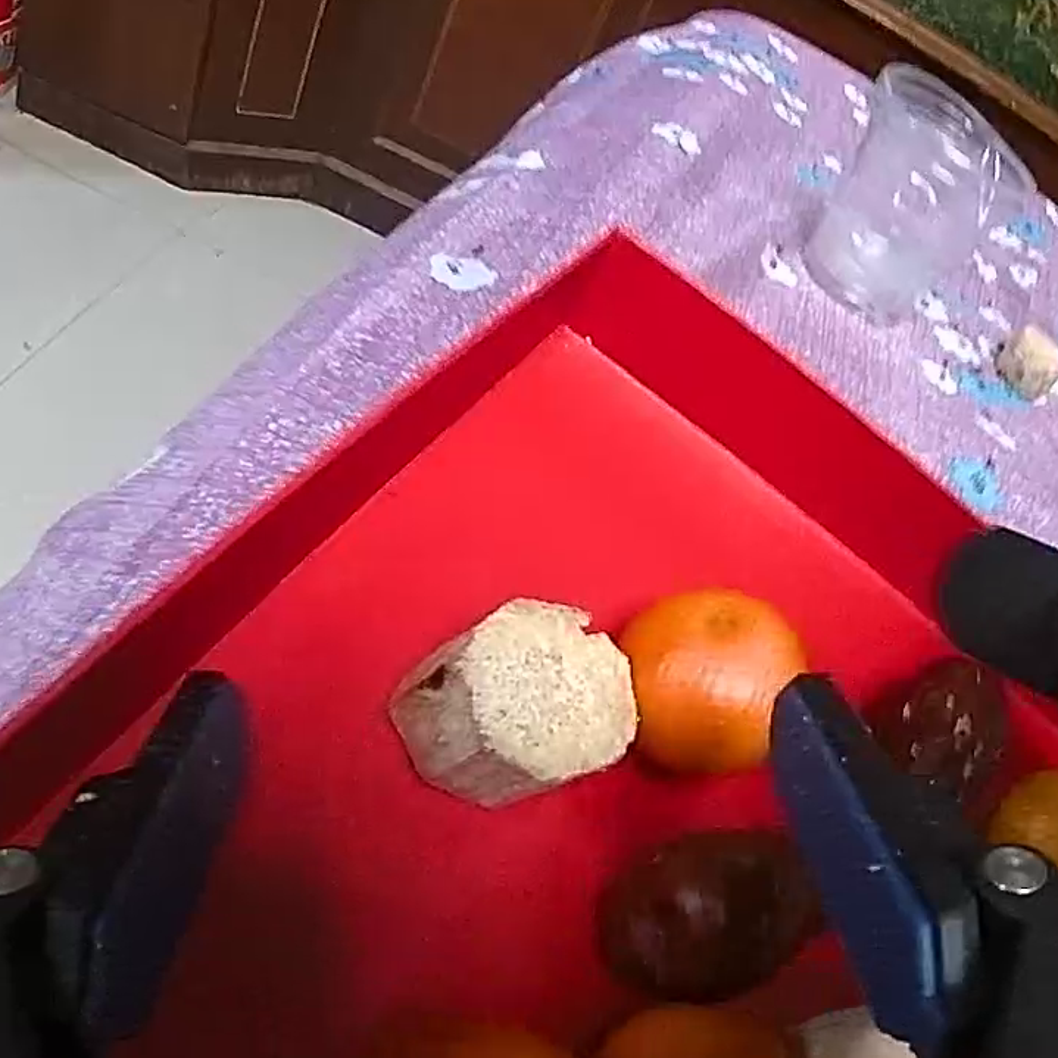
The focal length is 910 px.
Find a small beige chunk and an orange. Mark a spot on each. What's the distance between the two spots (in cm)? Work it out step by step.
Small beige chunk: at (518, 705), depth ≈ 13.3 cm
Orange: at (715, 659), depth ≈ 15.1 cm
Difference in the image plane ≈ 3.4 cm
Depth difference = 15.1 − 13.3 = 1.8 cm
Straight-line distance = √(difference in the image plane² + depth difference²) = √(3.4² + 1.8²) = 3.8 cm
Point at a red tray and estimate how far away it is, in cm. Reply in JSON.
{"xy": [617, 446], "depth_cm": 21.5}
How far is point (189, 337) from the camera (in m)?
1.238
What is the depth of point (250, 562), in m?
0.134
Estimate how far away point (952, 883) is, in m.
0.070
